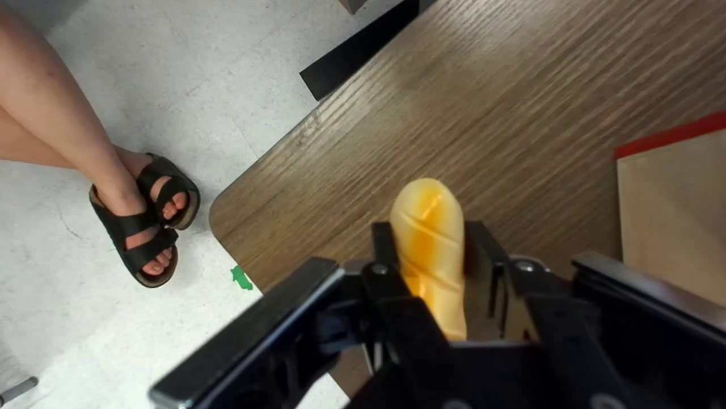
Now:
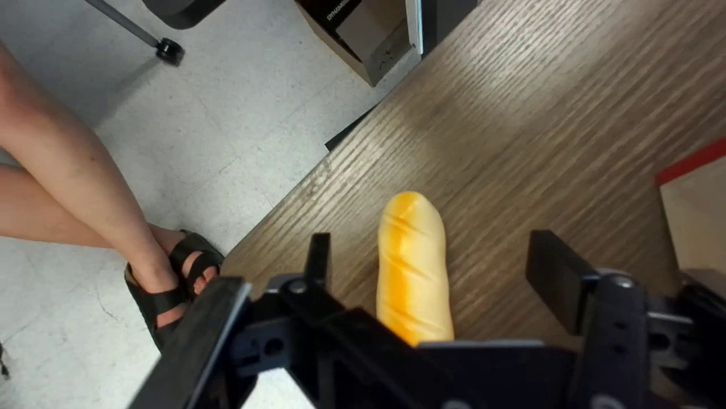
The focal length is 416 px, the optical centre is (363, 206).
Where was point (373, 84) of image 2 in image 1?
[352, 11]
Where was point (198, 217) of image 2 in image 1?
[165, 140]
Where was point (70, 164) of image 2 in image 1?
[25, 78]
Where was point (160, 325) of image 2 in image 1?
[129, 247]
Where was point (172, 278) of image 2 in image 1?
[140, 201]
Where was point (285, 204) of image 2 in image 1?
[274, 152]
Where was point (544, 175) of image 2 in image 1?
[518, 142]
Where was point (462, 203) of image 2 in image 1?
[442, 162]
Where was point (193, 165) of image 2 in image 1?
[158, 85]
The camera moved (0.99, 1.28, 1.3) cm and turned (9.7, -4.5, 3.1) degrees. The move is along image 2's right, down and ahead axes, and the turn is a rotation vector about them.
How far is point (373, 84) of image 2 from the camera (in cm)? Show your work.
Same point in image 1: (352, 11)
Lens distortion: small
With the camera's turn undone = (352, 11) rotated by (-9.7, 4.5, -3.1) degrees = (376, 91)
Parallax in y = 91 − 84 = 7 px, too small to triangulate
Depth by eye ≈ 87.6 cm
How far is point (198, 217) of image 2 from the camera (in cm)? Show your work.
Same point in image 1: (165, 140)
Lens distortion: small
With the camera's turn undone = (165, 140) rotated by (-9.7, 4.5, -3.1) degrees = (204, 221)
Parallax in x = 204 − 198 = 6 px, too small to triangulate
Depth by eye ≈ 92.8 cm
